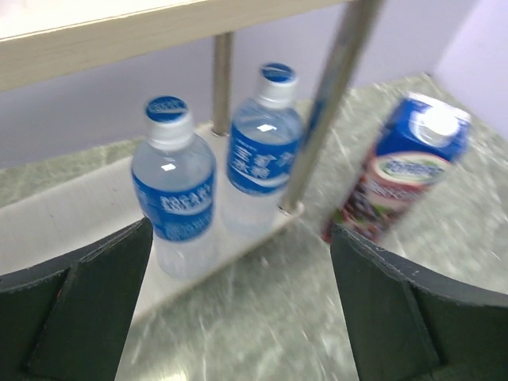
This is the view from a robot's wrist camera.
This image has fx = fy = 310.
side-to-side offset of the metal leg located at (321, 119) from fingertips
0.066 m to the right.
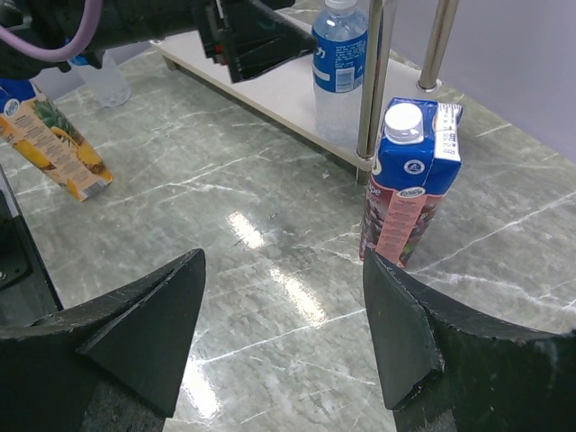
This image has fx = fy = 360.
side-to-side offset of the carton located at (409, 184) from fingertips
0.104 m to the right.
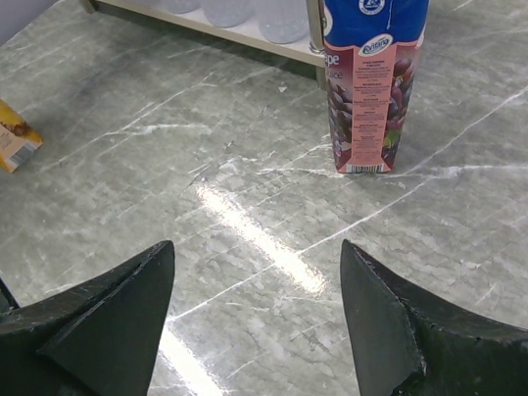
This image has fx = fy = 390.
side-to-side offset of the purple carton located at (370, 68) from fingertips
0.080 m to the right.
